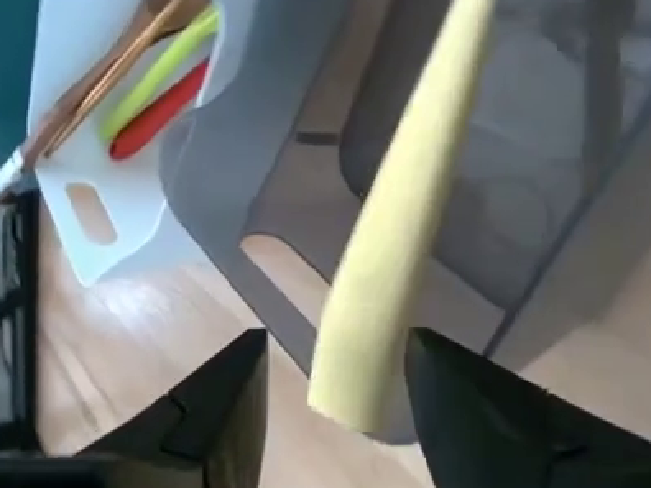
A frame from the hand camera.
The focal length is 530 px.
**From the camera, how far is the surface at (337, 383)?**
117 mm.

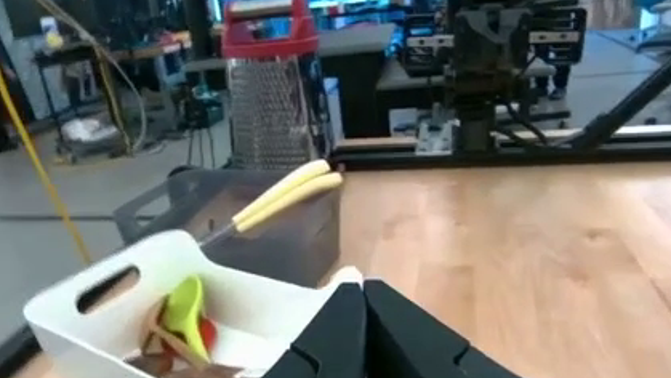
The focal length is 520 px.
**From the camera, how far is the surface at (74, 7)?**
4696 mm.

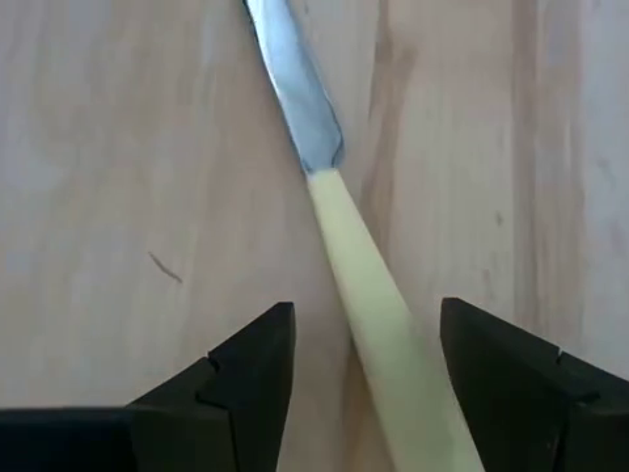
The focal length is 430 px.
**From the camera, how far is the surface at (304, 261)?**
130 mm.

